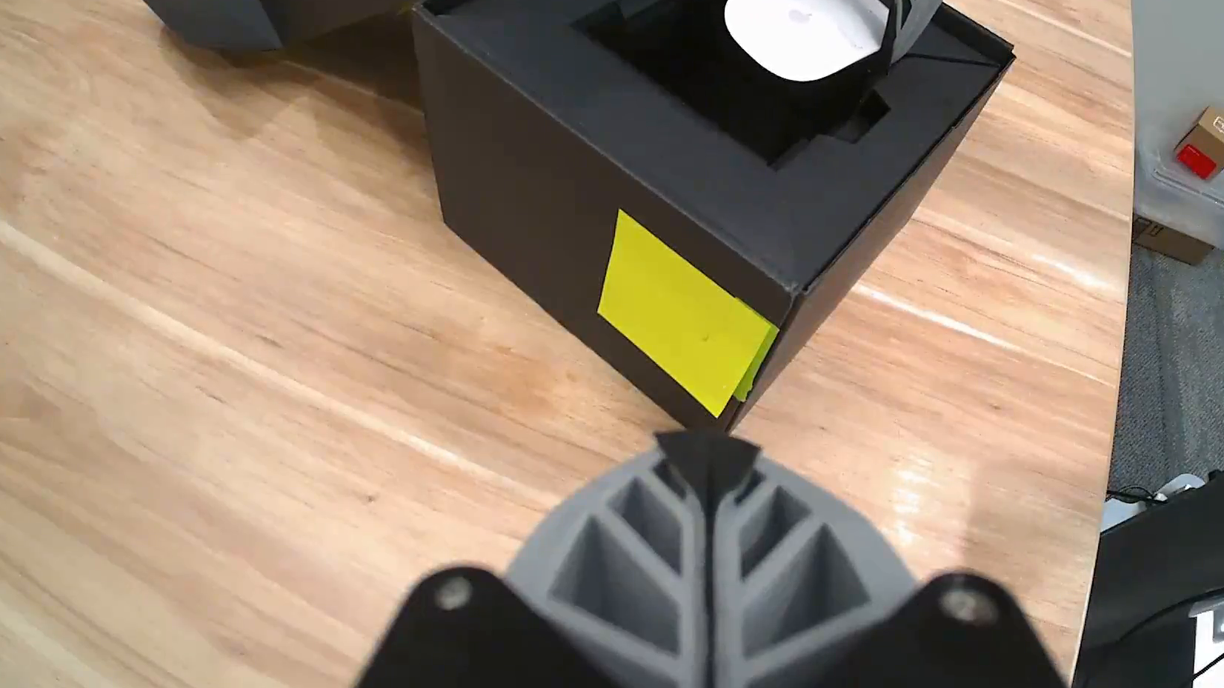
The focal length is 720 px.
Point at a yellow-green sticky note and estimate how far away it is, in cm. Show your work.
Position in the image: (679, 326)
Edges: (607, 267), (753, 377)
Apparent size = √((753 − 607)² + (377 − 267)²) = 183 px
Real size ≈ 8.3 cm
Distance = focal length × real size ÷ apparent size = 720 × 8.3 ÷ 183 = 32.7 cm
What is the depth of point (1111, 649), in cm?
77.5
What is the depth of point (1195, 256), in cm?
163.4
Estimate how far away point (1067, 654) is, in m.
0.34
